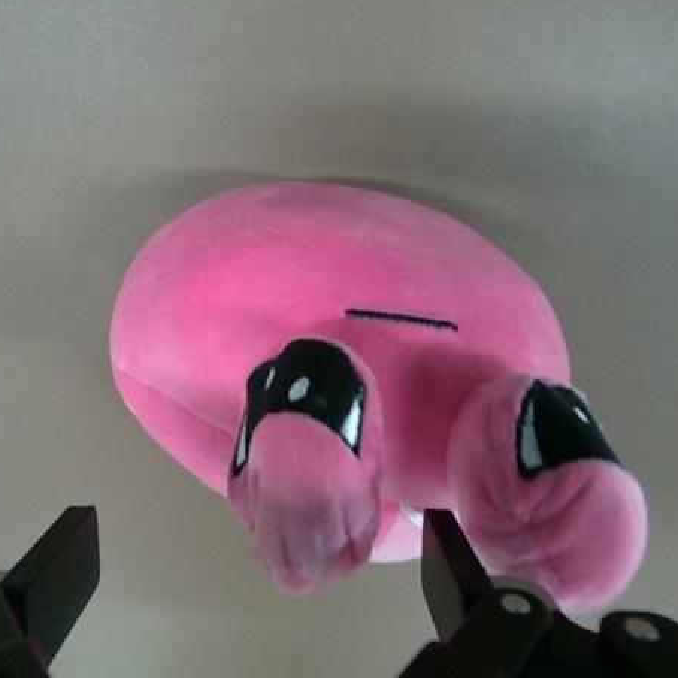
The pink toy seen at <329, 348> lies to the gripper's right.
